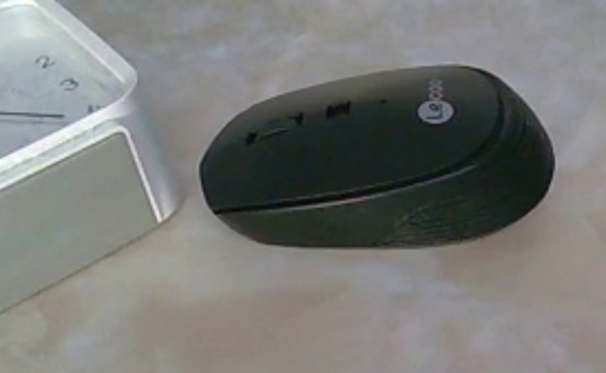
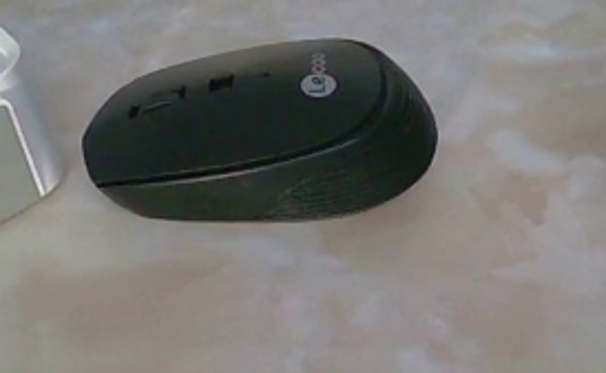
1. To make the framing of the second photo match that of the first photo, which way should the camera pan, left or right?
left
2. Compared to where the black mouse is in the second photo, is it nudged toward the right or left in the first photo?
right
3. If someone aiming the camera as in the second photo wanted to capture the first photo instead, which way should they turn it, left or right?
left
